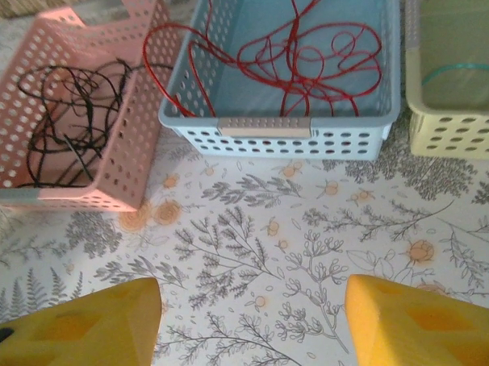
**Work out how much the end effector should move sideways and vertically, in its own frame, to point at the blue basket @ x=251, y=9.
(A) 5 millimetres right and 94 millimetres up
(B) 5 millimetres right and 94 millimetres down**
A

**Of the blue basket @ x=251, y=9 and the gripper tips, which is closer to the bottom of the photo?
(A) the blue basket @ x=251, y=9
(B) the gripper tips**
B

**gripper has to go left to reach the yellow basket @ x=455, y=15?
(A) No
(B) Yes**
A

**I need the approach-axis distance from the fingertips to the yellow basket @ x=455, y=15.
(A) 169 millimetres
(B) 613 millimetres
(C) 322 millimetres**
C

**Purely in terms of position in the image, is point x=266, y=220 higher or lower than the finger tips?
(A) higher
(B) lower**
A

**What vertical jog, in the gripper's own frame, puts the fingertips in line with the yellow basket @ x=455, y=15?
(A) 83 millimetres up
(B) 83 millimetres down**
A

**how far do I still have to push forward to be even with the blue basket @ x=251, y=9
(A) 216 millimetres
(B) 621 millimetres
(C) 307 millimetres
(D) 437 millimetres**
D

